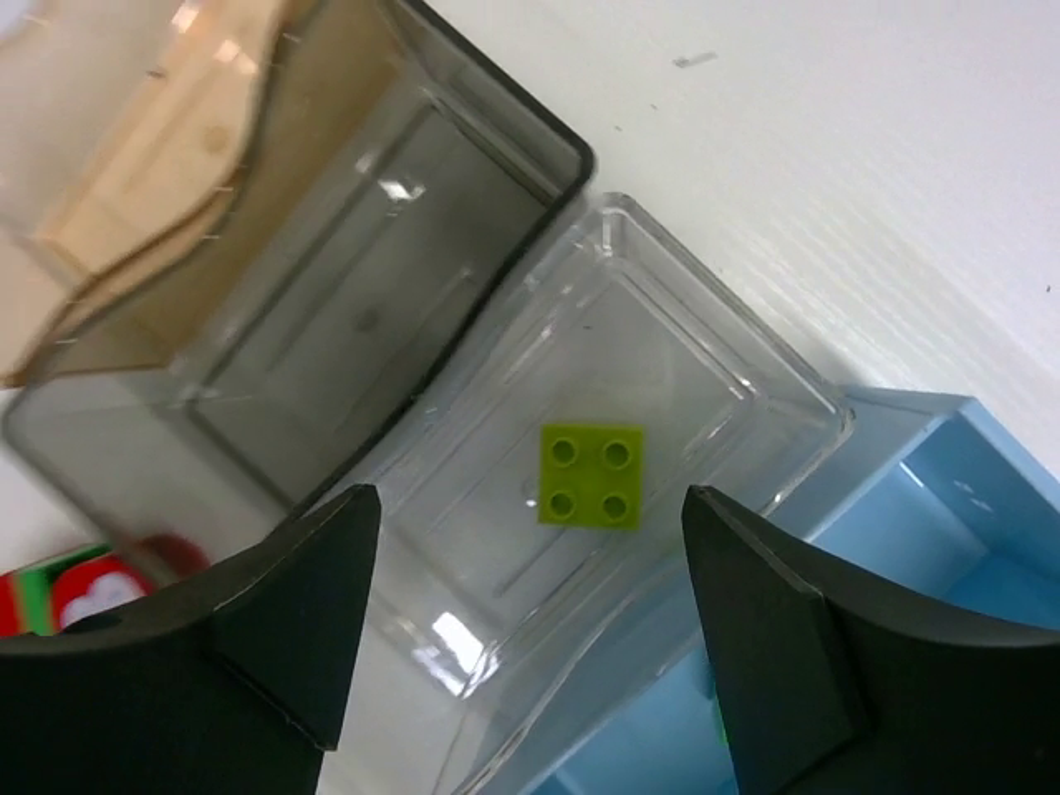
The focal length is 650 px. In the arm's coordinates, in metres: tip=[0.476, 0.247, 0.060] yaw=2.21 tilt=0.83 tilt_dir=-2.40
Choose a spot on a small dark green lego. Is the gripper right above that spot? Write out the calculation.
Small dark green lego: at (590, 462)
Going straight down, the gripper lands at: (550, 469)
Gap right in the picture ≈ 0.012 m
Gap up in the picture ≈ 0.002 m
Picture right, in the arm's axes = (cos(yaw), sin(yaw)) = (cos(2.21), sin(2.21)) = (-0.597, 0.803)
Picture up, in the arm's axes = (-sin(yaw), cos(yaw)) = (-0.803, -0.597)
Move = gap right × picture right + gap up × picture up = 0.012 × (-0.597, 0.803) + 0.002 × (-0.803, -0.597) = (-0.009, 0.008) m
Target = tip + move = (0.476, 0.247) + (-0.009, 0.008) = (0.467, 0.255) m
Distance to move = √((-0.009)² + 0.008²) = 0.012 m
Lined up (within 0.02 m)? 0.012 < 0.02, so yes
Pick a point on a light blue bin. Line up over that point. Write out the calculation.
Light blue bin: at (933, 501)
Going straight down, the gripper lands at: (550, 469)
Gap right in the picture ≈ 0.121 m
Gap up in the picture ≈ -0.011 m
Picture right, in the arm's axes = (cos(yaw), sin(yaw)) = (cos(2.21), sin(2.21)) = (-0.597, 0.803)
Picture up, in the arm's axes = (-sin(yaw), cos(yaw)) = (-0.803, -0.597)
Move = gap right × picture right + gap up × picture up = 0.121 × (-0.597, 0.803) + (-0.011) × (-0.803, -0.597) = (-0.063, 0.104) m
Target = tip + move = (0.476, 0.247) + (-0.063, 0.104) = (0.413, 0.351) m
Distance to move = √((-0.063)² + 0.104²) = 0.122 m
Lined up before the move (within 0.02 m)? 0.122 ≥ 0.02, so no
